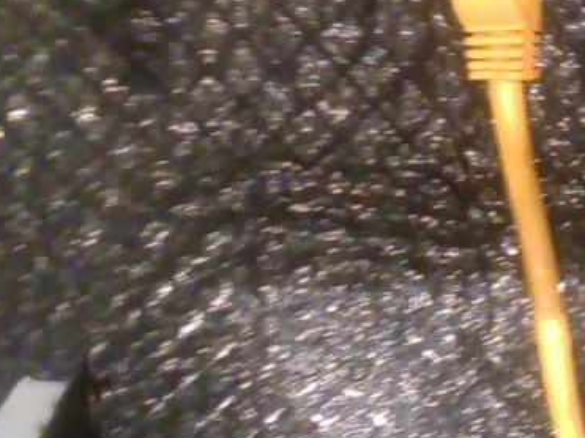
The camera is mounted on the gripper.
The point at column 402, row 73 appears at a camera distance of 175 mm.
Relative to the camera, the point at column 495, row 193 sits at a depth of 182 mm.
The camera is separated from the point at column 584, row 292 by 189 mm.
From the point at column 402, row 73 to the point at column 521, row 312 it is 55 mm.
The point at column 521, row 312 lies at roughly 191 mm from the camera.
The actual distance between the point at column 584, row 292 and the point at column 180, row 52 is close to 91 mm.
The distance between the lens and the point at column 216, row 63 is 177 mm.
Measured point to point, the point at column 216, row 63 and the point at column 234, row 304 are 49 mm apart.
